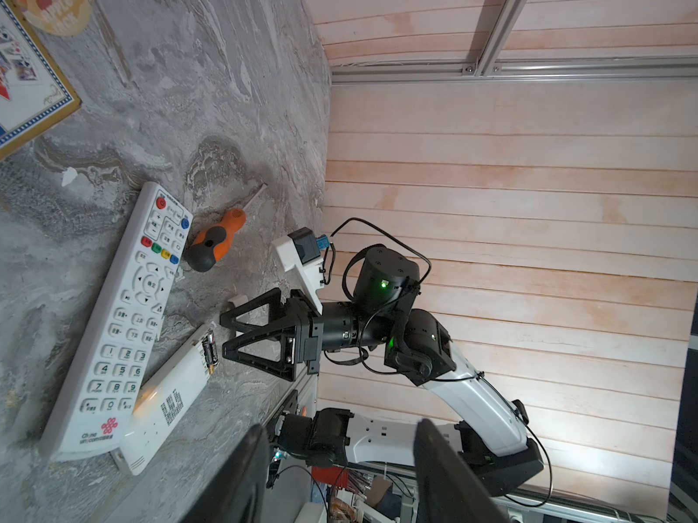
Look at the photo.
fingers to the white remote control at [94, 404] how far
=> Approximately 0.187 metres.
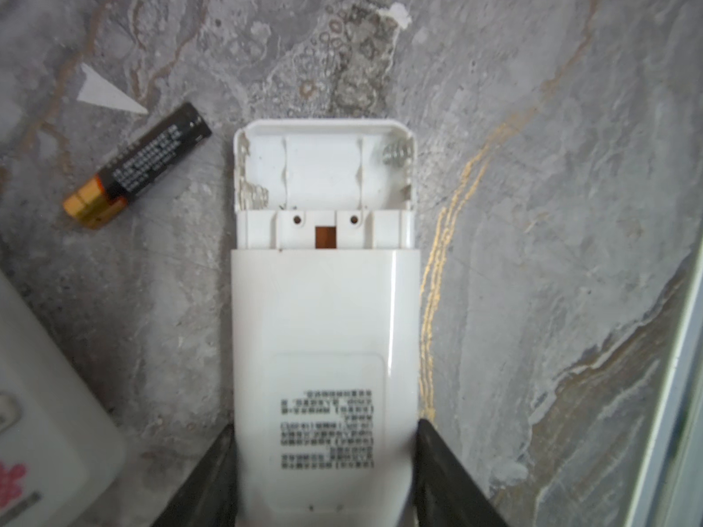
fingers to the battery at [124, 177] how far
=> Approximately 0.093 metres.
